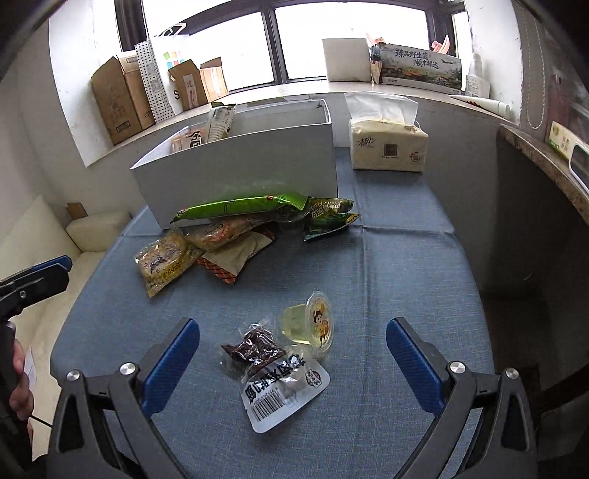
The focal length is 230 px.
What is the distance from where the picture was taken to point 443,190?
0.469 metres

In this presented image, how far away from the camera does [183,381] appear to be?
6.47 inches

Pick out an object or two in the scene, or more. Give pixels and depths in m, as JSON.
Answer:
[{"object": "tissue pack", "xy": [387, 146], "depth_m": 0.319}, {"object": "long green pack", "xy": [242, 206], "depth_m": 0.218}, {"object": "dark date packet", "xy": [256, 346], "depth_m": 0.170}, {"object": "jelly cup", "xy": [309, 324], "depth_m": 0.153}, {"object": "yellow corn-snack bag", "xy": [163, 259], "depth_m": 0.256}, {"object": "white box", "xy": [235, 172], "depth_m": 0.256}]

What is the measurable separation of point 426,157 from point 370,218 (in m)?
0.320

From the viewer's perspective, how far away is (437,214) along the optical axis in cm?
25.9

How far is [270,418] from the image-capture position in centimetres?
12.3

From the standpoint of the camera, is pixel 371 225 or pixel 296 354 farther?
pixel 371 225

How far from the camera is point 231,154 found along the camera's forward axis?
238 mm

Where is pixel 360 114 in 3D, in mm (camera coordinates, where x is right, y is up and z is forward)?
(123, 246, 325)

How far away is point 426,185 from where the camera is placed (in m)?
0.312

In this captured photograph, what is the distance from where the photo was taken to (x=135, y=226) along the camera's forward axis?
368mm

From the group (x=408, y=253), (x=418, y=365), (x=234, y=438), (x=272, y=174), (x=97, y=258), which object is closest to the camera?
(x=418, y=365)

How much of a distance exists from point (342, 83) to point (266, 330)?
2.458 ft

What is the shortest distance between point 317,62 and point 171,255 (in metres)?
0.989

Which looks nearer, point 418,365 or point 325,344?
point 418,365

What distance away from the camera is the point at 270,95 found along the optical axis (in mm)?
443

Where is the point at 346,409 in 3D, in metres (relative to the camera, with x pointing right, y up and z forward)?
(0.041, -0.114, 0.135)

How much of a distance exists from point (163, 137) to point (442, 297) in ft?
2.288
